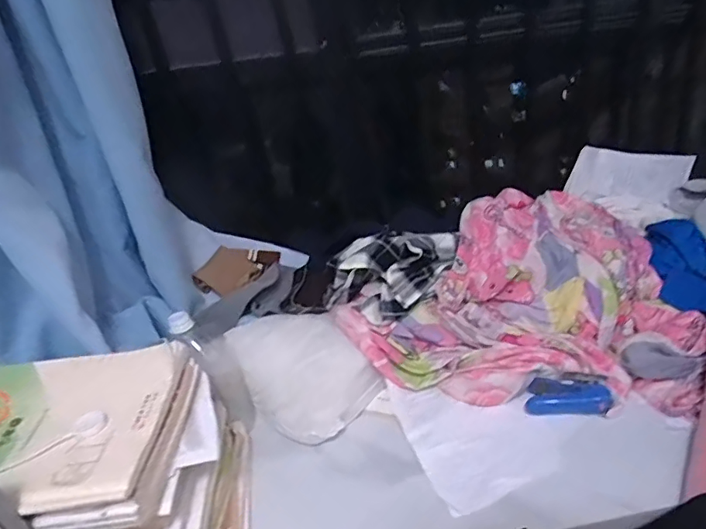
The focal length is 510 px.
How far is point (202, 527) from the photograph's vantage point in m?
0.605

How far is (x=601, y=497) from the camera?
624mm

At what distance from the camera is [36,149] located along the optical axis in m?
0.743

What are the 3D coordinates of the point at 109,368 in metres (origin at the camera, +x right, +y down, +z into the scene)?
(-0.285, 0.125, 0.650)

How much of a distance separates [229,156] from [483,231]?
0.507m

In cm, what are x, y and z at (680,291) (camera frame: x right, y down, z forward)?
(54.9, 4.5, 79.8)

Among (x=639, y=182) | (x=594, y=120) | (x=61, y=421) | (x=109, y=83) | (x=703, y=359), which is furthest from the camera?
(x=594, y=120)

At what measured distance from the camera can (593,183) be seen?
0.963 m

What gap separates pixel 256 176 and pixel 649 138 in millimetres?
908

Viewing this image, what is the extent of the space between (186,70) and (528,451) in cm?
81.5

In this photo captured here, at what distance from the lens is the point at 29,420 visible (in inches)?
23.73

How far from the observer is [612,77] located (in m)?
1.028

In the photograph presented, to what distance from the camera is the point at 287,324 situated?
859 mm

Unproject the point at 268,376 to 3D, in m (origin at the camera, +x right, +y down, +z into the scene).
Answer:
(-0.127, 0.176, 0.815)

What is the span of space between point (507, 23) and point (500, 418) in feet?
2.185

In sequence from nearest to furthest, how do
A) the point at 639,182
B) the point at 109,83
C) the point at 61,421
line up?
the point at 61,421, the point at 109,83, the point at 639,182

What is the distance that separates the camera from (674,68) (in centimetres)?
95.7

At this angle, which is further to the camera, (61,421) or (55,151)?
(55,151)

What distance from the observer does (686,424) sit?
0.661 m

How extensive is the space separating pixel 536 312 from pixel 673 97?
1.986ft

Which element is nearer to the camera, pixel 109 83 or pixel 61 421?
pixel 61 421

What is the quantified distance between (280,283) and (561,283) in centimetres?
48.3

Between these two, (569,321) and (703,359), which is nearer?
(703,359)
